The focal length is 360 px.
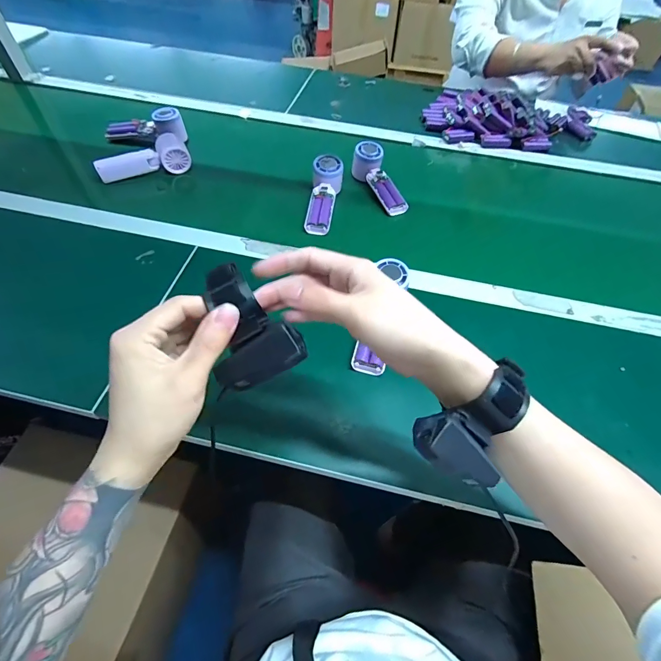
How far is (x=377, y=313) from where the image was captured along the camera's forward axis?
258mm

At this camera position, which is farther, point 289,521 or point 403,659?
point 289,521

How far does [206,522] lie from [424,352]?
2.527ft

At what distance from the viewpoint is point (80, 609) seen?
250mm

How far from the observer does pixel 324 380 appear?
48.3 cm

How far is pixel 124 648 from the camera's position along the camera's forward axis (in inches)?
24.62

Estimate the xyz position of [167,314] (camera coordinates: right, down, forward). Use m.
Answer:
(-0.117, -0.011, 0.262)

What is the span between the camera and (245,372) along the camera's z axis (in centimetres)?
28.0

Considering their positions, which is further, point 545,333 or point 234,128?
point 234,128

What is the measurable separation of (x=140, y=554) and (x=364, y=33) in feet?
8.742

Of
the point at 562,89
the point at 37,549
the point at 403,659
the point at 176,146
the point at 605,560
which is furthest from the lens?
the point at 562,89

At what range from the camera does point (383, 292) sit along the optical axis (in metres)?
0.263

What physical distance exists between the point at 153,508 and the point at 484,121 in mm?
1074

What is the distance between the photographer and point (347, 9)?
2073 mm

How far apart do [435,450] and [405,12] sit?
260.0 centimetres

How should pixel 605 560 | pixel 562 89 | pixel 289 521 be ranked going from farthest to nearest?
pixel 562 89, pixel 289 521, pixel 605 560

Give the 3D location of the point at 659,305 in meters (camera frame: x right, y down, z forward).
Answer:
(0.628, -0.047, 0.693)

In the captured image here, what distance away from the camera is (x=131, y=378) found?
24.5 centimetres

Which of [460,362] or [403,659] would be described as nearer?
[460,362]

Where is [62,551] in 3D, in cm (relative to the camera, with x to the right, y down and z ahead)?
(-17.3, 14.2, 23.4)

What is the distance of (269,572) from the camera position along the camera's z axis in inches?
18.90

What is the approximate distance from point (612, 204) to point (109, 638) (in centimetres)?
136.2

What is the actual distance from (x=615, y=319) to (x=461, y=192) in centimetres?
91.8
